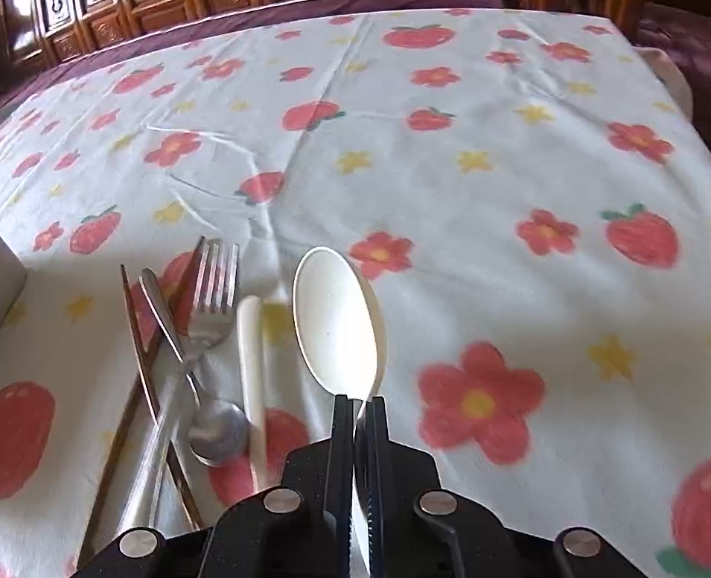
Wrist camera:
Estimate the camera's range to the white cloth seen at column 510, row 153. 29.1 centimeters
Estimate the camera's range to the metal spoon seen at column 217, row 436. 18.6 centimeters
Estimate the camera's range to the metal fork seen at column 211, row 295. 25.1 centimeters
Estimate the camera's range to the white plastic spoon seen at column 336, row 317. 15.8 centimeters
Estimate the camera's range to the spot at pixel column 484, row 273. 23.0 centimeters
